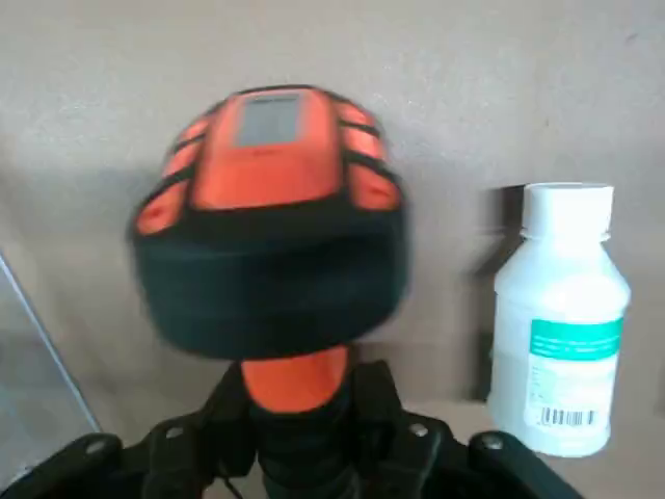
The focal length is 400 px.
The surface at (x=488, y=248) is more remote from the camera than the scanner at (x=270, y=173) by 8.4 cm.
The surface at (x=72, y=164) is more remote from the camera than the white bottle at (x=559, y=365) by 3.0 cm.
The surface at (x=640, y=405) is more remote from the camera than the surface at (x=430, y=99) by 3.1 cm.
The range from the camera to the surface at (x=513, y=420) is 15.5 cm.
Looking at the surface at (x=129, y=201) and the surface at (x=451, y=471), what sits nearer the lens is the surface at (x=451, y=471).
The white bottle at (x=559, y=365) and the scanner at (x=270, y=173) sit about 12.2 cm from each other.
